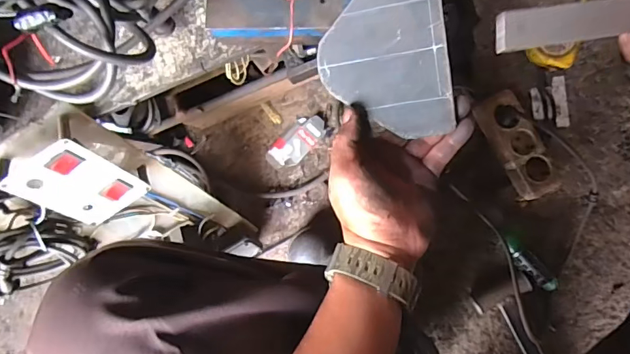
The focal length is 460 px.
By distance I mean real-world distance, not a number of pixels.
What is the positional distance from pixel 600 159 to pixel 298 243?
0.469 m

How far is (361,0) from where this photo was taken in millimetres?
376

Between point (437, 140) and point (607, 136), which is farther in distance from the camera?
point (607, 136)

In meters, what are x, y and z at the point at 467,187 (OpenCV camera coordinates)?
(0.235, 0.015, 0.708)

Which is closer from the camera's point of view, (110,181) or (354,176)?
(354,176)

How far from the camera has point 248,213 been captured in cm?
76.4

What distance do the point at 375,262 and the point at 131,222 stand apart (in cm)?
50.1

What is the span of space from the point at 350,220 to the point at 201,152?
0.472 m

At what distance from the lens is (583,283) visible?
68.6 cm

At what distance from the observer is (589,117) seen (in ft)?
2.285

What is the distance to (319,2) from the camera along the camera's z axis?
1.304 ft

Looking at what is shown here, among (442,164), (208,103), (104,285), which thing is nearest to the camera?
(104,285)

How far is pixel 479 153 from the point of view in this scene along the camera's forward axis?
69.9cm

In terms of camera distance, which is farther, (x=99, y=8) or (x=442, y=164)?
(x=442, y=164)

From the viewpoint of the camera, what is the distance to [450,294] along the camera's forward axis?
0.713m

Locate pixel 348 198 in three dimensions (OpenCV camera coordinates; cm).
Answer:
(2.6, 1.7, 35.6)

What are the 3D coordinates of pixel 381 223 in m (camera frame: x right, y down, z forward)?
(0.051, 0.035, 0.352)

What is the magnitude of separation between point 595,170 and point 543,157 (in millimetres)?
96

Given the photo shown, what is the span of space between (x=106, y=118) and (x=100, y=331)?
0.451 metres

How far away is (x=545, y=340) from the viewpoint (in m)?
0.685

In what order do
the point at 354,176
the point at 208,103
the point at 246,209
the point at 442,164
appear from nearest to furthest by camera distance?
1. the point at 354,176
2. the point at 442,164
3. the point at 208,103
4. the point at 246,209

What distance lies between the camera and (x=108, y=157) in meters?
0.523

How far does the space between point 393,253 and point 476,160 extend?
0.398m
